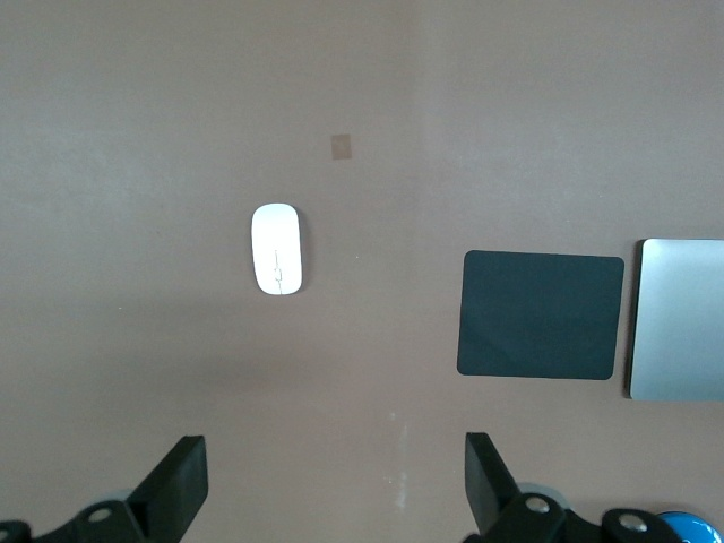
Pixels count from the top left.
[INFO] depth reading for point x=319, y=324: 0.562 m
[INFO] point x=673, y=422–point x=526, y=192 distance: 0.371 m
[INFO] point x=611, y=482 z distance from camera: 0.593 m
